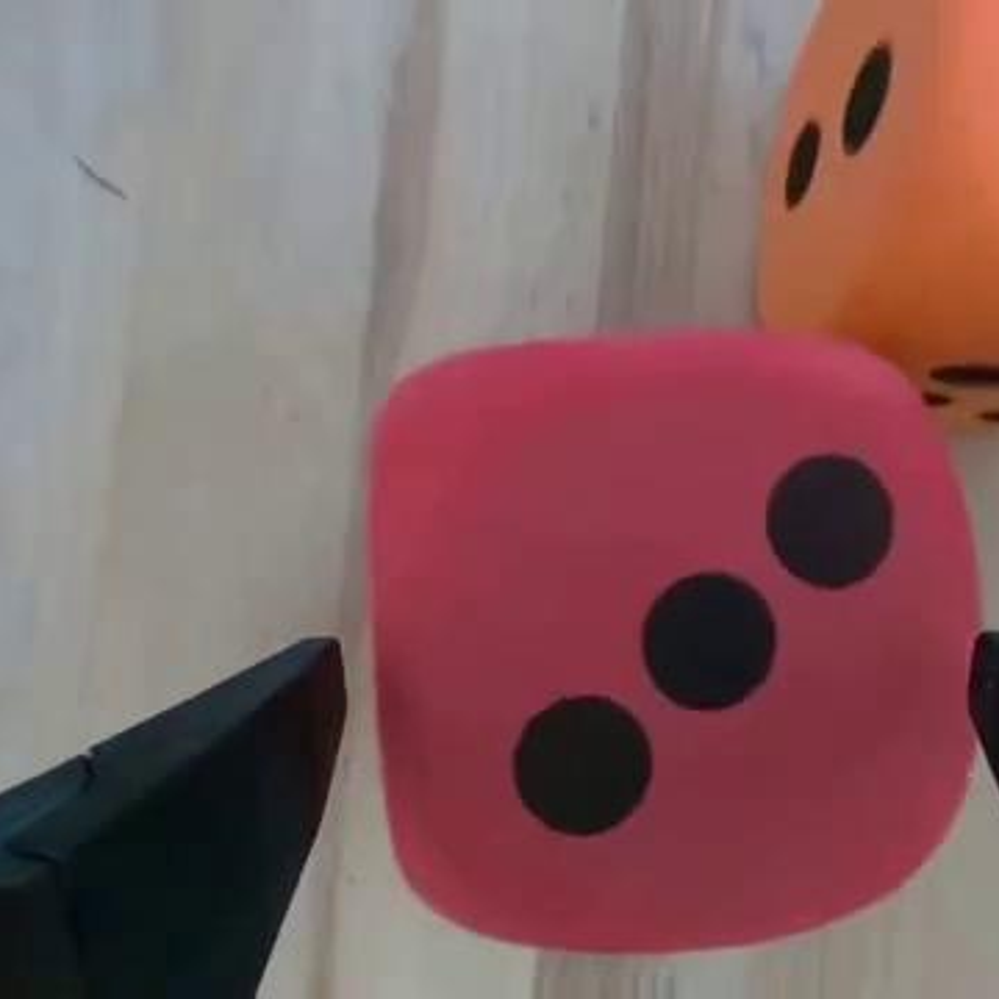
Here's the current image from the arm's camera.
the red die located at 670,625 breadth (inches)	3
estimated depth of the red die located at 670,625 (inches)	4
